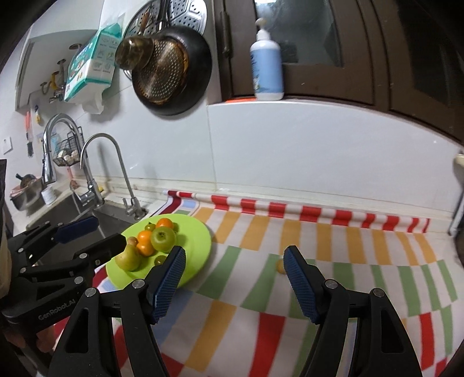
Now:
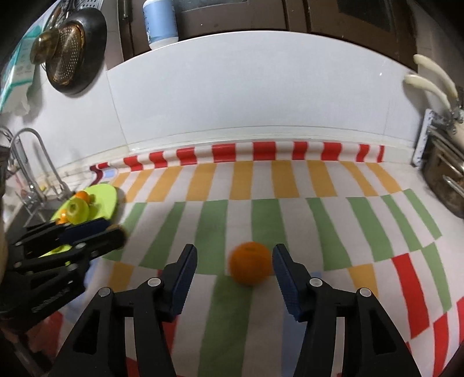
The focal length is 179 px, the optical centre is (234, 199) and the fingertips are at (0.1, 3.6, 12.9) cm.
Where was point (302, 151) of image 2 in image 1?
[369, 221]
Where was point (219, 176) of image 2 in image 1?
[305, 235]
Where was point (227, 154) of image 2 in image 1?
[312, 215]
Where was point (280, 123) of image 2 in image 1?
[358, 195]
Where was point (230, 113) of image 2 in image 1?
[321, 179]
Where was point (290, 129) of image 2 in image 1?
[364, 201]
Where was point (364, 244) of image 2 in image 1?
[403, 303]
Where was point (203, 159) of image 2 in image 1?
[290, 215]
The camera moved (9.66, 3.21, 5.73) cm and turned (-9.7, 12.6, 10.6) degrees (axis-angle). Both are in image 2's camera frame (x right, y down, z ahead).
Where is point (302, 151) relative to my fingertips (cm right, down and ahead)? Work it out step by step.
Same point in image 1: (369, 221)
Lens distortion: too large to triangulate
Estimated depth ≈ 31.2 cm
Right of the camera ≈ 12.7 cm
Down from the camera ≈ -9.1 cm
From the fingertips = (right, down, depth) - fingertips = (12.7, -9.1, 31.2) - (0.1, 3.6, 12.9) = (12.6, -12.7, 18.3) cm
Between the fingers? no
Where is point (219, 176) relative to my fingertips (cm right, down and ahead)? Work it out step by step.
Same point in image 1: (305, 235)
Lens distortion: too large to triangulate
Estimated depth ≈ 30.7 cm
Right of the camera = (x - centre x) * depth / focal length = (219 - 234) * 30.7 / 179 = -2.6 cm
Down from the camera = (y - centre y) * depth / focal length = (176 - 199) * 30.7 / 179 = -3.9 cm
From the fingertips = (right, down, depth) - fingertips = (-2.6, -3.9, 30.7) - (0.1, 3.6, 12.9) = (-2.7, -7.5, 17.8) cm
Between the fingers? no
